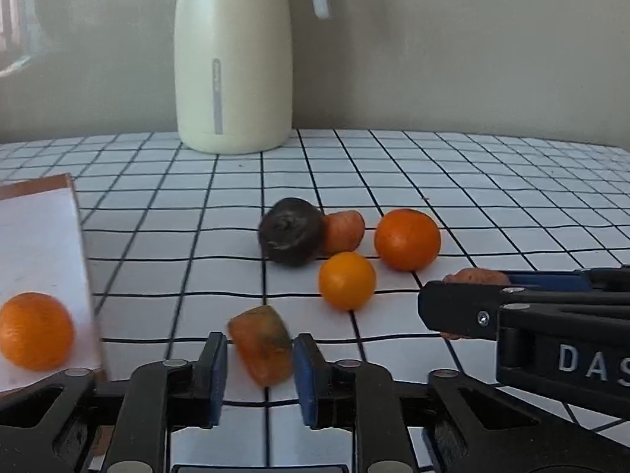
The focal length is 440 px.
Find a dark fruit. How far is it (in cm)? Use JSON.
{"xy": [291, 232], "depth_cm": 26.9}
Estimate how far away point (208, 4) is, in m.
0.404
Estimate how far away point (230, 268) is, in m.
0.278
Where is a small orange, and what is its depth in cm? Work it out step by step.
Pixel: (347, 280)
Endpoints: (347, 252), (347, 312)
Size in the image = 312 - 252 = 60 px
Physical size ≈ 3.2 cm
Depth = focal length × physical size / size in the image = 440 × 3.2 / 60 = 23.5 cm
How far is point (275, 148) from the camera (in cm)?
49.2
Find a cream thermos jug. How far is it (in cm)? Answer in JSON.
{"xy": [233, 35], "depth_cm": 41.6}
